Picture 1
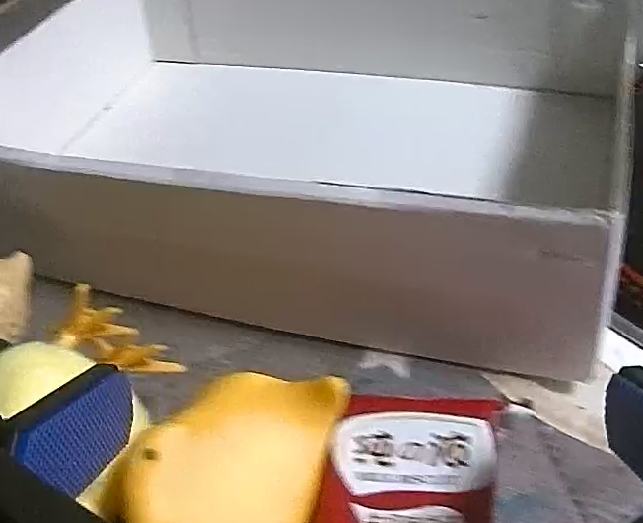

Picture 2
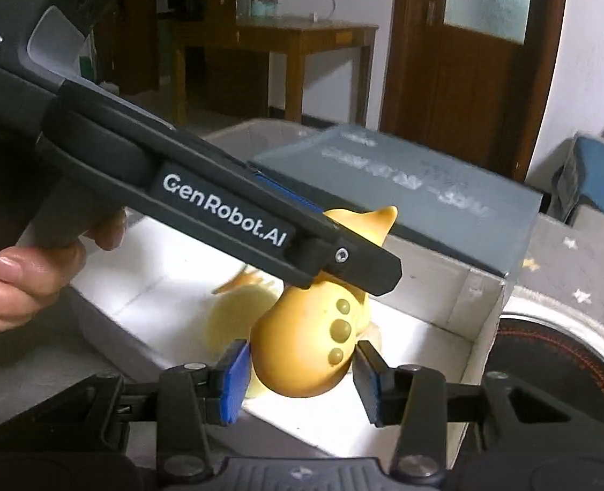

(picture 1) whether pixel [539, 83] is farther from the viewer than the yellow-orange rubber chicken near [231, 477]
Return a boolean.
True
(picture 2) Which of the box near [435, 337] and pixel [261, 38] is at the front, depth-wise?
The box near [435, 337]
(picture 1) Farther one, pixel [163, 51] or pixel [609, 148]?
Pixel [163, 51]
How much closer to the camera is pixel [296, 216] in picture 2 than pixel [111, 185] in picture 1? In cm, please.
10.1 cm
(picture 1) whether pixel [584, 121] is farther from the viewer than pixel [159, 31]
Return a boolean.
False
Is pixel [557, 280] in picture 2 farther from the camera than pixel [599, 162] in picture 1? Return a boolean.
True
